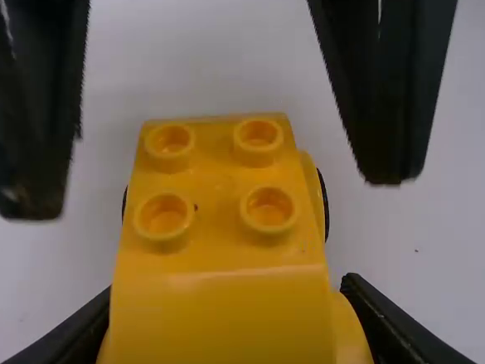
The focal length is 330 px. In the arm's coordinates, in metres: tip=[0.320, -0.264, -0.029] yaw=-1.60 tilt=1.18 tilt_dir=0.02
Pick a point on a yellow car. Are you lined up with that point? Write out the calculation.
Yellow car: pixel (225, 319)
Spot straight below the gripper: (237, 294)
Gap right in the picture ≈ 0.003 m
Gap up in the picture ≈ -0.019 m
Picture right, in the arm's axes = (cos(yaw), sin(yaw)) = (cos(-1.60), sin(-1.60)) = (-0.029, -1.000)
Picture up, in the arm's axes = (-sin(yaw), cos(yaw)) = (1.000, -0.029)
Move = gap right × picture right + gap up × picture up = 0.003 × (-0.029, -1.000) + (-0.019) × (1.000, -0.029) = (-0.019, -0.002) m
Goal = tip + move = (0.320, -0.264) + (-0.019, -0.002) = (0.301, -0.266) m
Length of the move = √((-0.019)² + (-0.002)²) = 0.019 m
Lined up (within 0.02 m)? 0.019 < 0.02, so yes
